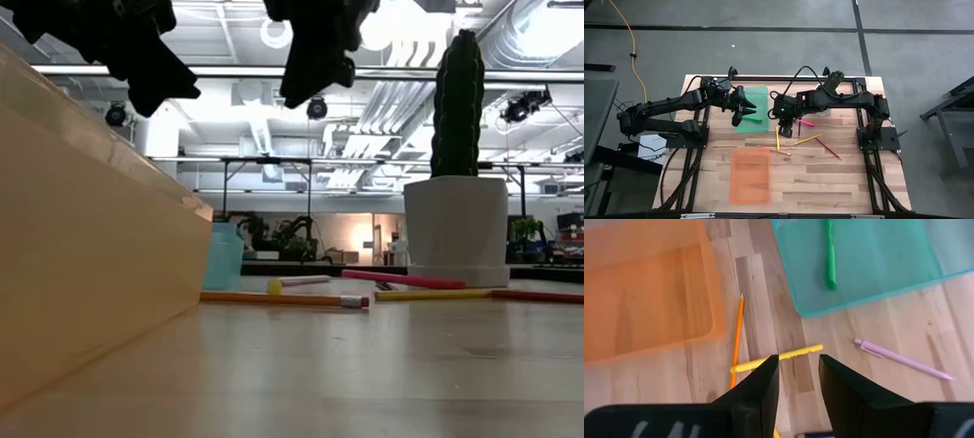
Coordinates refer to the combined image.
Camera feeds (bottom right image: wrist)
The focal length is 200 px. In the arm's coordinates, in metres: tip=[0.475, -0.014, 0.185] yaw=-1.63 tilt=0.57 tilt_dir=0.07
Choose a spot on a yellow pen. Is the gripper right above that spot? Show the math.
Yellow pen: pixel (798, 352)
Spot straight below the gripper: (800, 366)
Gap right in the image ≈ -0.001 m
Gap up in the image ≈ 0.020 m
Image right, in the arm's axes = (cos(yaw), sin(yaw)) = (cos(-1.63), sin(-1.63)) = (-0.059, -0.998)
Image up, in the arm's axes = (-sin(yaw), cos(yaw)) = (0.998, -0.059)
Move = gap right × image right + gap up × image up = -0.001 × (-0.059, -0.998) + 0.020 × (0.998, -0.059) = (0.020, 0.000) m
New position = tip + move = (0.475, -0.014) + (0.020, 0.000) = (0.495, -0.014) m
Distance to move = √(0.020² + 0.000²) = 0.02000 m
Lined up (within 0.02 m)? 0.02000 ≥ 0.02, so no
